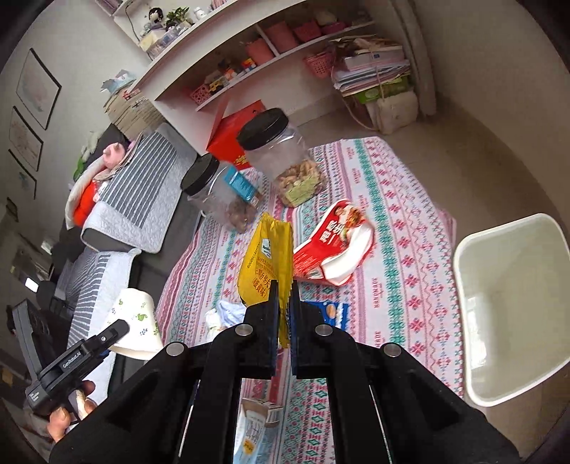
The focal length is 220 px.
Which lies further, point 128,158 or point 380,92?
point 128,158

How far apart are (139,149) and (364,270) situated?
3.350ft

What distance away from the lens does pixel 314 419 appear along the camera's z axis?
0.199 m

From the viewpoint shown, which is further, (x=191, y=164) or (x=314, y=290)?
(x=191, y=164)

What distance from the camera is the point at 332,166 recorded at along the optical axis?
42.9cm

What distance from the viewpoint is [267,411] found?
0.202 metres

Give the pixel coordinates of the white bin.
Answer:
[513,307]

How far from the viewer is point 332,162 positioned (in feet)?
1.431

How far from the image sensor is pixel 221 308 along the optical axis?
28.7 cm

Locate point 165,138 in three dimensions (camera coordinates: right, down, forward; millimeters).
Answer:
(-623, -489, 941)

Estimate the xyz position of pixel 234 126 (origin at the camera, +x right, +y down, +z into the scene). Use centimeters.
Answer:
(-23.3, -48.5, 90.4)

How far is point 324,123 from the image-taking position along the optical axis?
1070 millimetres

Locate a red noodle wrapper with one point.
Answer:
(331, 250)

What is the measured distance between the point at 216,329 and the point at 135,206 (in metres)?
0.687

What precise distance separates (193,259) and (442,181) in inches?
30.02

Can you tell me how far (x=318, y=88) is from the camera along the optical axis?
1013 mm

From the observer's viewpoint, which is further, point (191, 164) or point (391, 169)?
point (191, 164)

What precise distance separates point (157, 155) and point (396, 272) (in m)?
1.070

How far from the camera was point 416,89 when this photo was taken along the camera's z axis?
61.3 cm

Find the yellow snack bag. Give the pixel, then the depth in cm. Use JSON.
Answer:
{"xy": [265, 264], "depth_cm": 13.7}
